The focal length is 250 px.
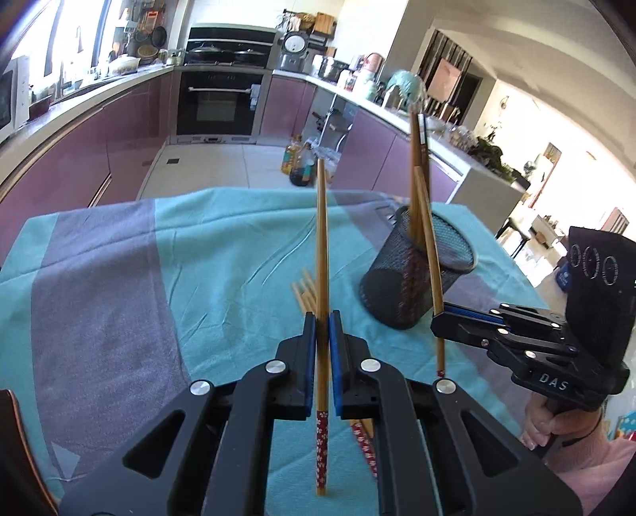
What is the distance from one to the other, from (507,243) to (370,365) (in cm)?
376.7

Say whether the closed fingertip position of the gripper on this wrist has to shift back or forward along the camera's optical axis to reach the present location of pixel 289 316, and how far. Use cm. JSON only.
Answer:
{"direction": "forward", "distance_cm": 7.3}

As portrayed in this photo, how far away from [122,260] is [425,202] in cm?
26.7

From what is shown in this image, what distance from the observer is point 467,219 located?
1.604ft

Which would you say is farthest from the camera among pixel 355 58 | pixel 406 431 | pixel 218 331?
pixel 355 58

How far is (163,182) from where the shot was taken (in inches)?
54.57

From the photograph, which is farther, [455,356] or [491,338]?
[455,356]

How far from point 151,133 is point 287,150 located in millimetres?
1057

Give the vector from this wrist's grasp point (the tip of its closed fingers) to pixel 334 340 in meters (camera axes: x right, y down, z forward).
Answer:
(0.006, -0.001, -0.036)

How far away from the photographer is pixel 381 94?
1.18 metres

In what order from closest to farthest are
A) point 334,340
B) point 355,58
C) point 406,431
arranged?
point 406,431, point 334,340, point 355,58

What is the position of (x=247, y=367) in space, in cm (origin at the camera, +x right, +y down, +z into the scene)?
(-5.4, 8.2, 16.0)

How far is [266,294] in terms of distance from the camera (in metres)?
0.21

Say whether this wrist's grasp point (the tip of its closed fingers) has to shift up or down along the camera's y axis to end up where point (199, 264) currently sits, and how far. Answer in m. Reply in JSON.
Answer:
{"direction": "up", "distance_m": 0.027}

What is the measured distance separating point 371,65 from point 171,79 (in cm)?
160.1

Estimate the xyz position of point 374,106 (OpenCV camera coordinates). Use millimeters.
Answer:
(267, -747, 1042)

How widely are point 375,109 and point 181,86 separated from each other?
64.89 inches

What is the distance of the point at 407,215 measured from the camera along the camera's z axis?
0.20 m

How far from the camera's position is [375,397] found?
6.6 cm

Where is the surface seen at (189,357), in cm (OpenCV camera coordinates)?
(-9.6, 7.4, 15.0)

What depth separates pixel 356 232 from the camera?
1.039ft

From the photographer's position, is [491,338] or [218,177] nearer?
[491,338]

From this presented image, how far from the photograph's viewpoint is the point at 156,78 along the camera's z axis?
3.368 ft

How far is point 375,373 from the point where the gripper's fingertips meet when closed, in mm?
61

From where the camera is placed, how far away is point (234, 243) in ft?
0.78

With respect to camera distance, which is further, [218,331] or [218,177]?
[218,177]

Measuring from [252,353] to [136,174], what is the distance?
1438 mm
